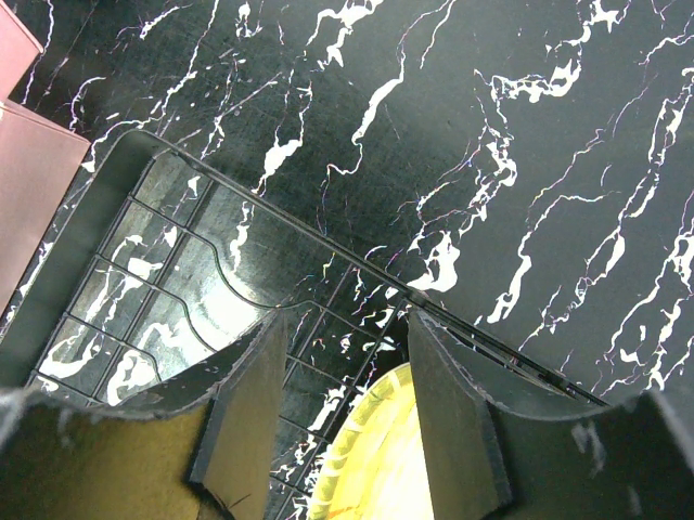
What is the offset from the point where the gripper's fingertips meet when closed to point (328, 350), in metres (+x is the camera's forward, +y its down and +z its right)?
(0.125, 0.036, -0.013)

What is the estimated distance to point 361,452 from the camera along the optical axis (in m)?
0.23

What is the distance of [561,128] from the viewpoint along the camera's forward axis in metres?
0.28

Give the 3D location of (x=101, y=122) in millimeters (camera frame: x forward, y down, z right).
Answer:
(240, -81, -142)

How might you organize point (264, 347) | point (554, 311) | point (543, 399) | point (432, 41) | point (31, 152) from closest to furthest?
point (543, 399), point (264, 347), point (31, 152), point (432, 41), point (554, 311)

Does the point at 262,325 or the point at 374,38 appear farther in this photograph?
the point at 374,38

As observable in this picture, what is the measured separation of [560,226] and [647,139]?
89 mm

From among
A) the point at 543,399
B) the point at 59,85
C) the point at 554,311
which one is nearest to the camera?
the point at 543,399

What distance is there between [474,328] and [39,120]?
268 millimetres

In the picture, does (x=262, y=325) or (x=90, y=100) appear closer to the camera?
(x=262, y=325)

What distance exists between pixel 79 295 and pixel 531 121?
0.30 m

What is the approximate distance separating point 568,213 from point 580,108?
0.07m

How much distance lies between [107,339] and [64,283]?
0.133 feet

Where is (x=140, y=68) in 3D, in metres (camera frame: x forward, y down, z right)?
(0.240, -0.112, -0.120)

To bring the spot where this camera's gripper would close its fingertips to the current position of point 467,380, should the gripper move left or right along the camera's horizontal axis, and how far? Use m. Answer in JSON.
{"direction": "right", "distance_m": 0.025}

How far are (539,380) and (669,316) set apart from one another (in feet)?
0.37

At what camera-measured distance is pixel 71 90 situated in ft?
0.77

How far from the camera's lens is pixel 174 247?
253mm

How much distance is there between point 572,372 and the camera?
304 millimetres

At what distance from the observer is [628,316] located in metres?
0.31

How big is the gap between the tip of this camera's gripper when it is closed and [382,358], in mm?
139

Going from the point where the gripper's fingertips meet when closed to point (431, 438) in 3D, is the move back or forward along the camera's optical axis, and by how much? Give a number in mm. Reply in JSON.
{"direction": "back", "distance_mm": 41}

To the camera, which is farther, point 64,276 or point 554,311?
point 554,311

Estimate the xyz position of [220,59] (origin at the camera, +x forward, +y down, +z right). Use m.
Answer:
(0.246, -0.120, -0.076)

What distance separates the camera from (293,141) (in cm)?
25.7

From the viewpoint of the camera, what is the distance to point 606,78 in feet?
0.93

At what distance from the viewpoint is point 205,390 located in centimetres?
8.0
